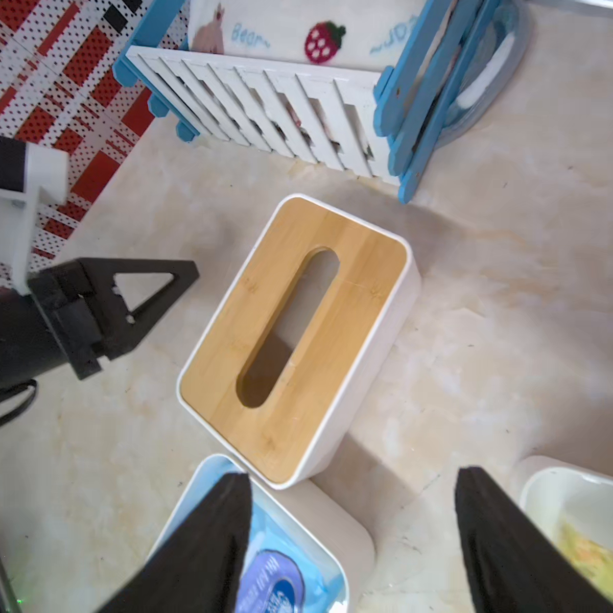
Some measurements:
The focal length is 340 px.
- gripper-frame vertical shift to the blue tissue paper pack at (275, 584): down by 14.1 cm
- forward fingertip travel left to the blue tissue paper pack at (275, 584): 4.8 cm
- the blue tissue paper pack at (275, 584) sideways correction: left by 4.4 cm
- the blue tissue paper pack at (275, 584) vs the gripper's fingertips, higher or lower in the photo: lower
